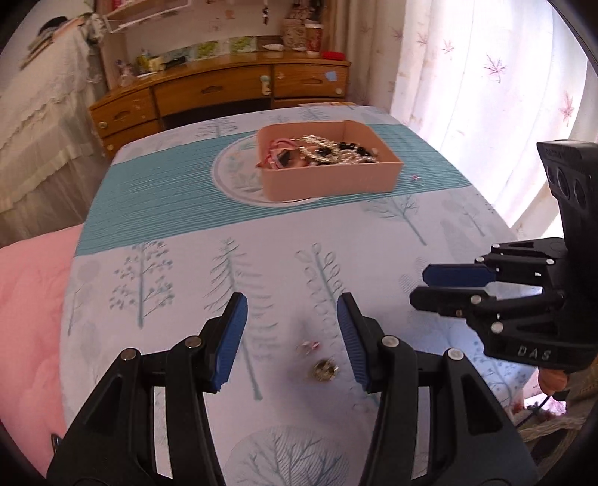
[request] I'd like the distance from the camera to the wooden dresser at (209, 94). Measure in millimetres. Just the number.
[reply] 752
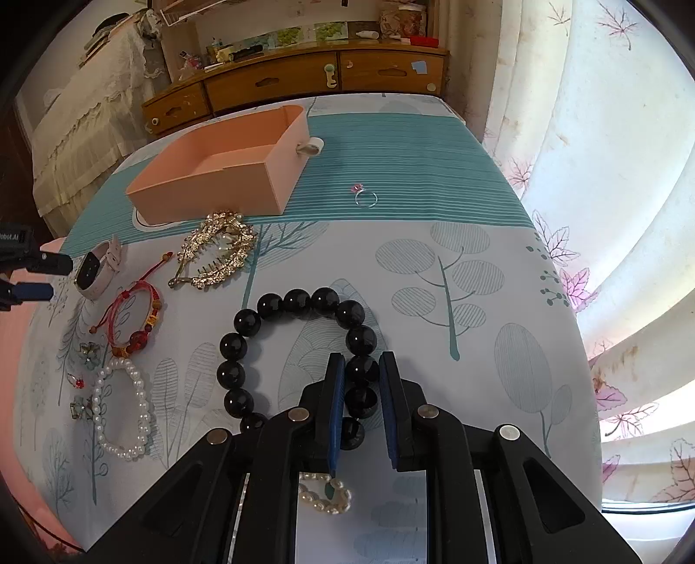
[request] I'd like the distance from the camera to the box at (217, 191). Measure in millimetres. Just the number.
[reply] 167
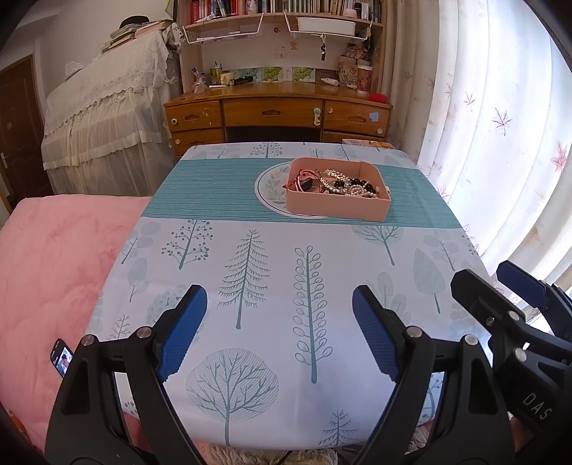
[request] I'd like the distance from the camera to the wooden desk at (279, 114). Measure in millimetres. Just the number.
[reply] 950
